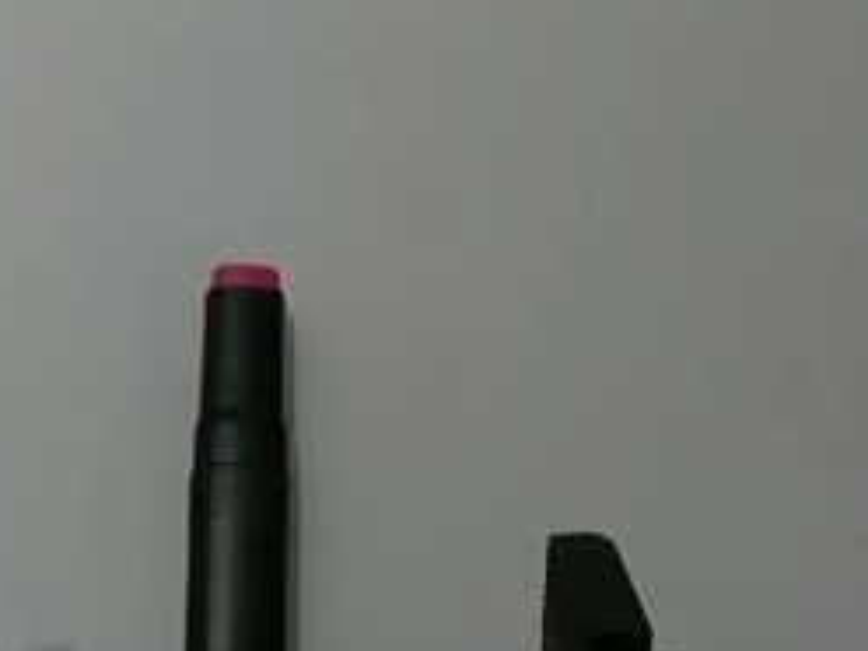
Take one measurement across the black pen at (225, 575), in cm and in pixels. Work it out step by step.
Physical span ≈ 1.5 cm
Edges: (190, 575), (285, 575)
Span in the image = 285 - 190 = 95 px
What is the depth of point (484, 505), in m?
0.235
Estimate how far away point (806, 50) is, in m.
0.284
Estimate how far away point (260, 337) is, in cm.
23.6
